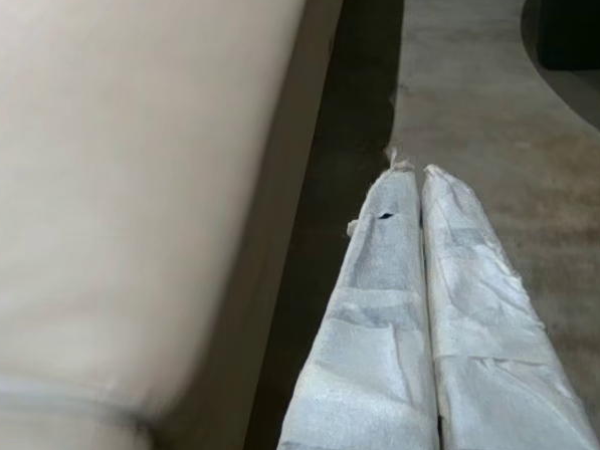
does the surface at (26, 85) exceed 38 centimeters in distance from the camera
Answer:
Yes.
Give me the difference in range between the surface at (245, 59) and the surface at (22, 379), the first being farther.
Answer:
22.4 centimeters.
Locate a sofa and estimate the distance from the camera (centimeters).
Answer:
(12, 151), 49.0 centimeters
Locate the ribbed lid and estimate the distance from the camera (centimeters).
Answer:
Not in this picture.
